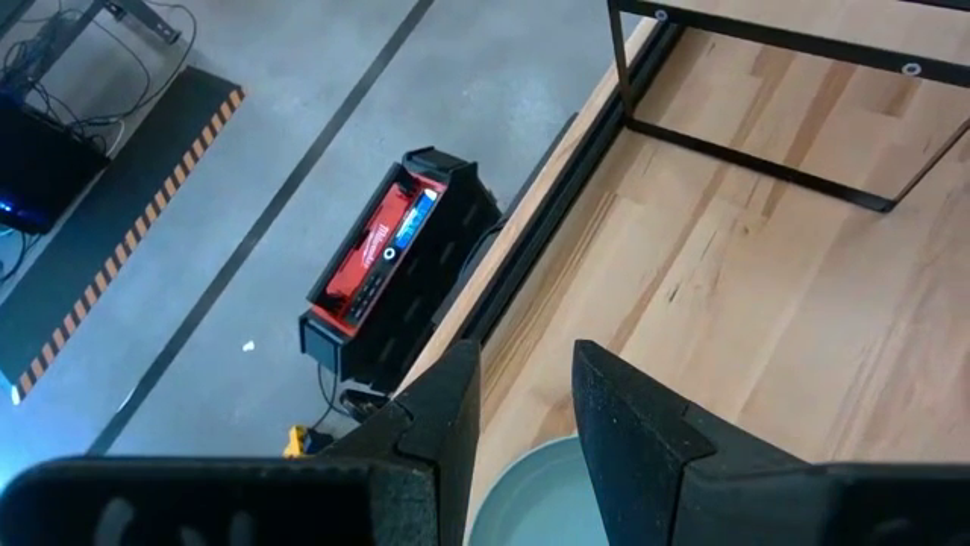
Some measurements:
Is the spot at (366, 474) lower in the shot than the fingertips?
Yes.
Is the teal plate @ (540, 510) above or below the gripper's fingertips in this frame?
In the frame, the teal plate @ (540, 510) is below the gripper's fingertips.
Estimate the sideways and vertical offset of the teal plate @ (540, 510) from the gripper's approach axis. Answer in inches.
It's 1.0 inches right and 8.7 inches down in the gripper's frame.
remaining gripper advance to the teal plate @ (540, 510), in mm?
175 millimetres forward.
